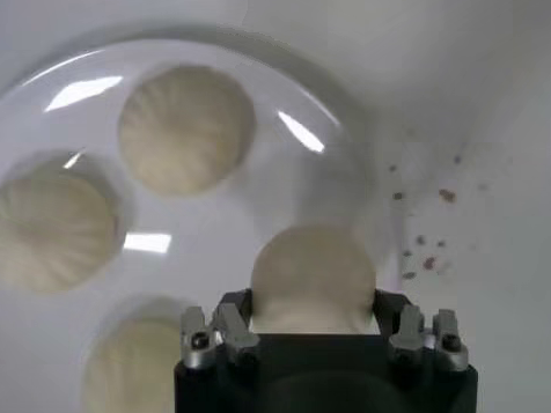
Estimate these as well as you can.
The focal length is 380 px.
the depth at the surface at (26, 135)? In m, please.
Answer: 0.257 m
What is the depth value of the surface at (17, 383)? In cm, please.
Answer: 28.1 cm
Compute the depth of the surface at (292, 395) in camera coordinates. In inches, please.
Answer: 5.0 in
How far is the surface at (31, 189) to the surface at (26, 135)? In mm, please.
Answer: 43 mm
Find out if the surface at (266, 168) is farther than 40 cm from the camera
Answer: no
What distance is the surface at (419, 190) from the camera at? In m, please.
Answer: 0.296 m
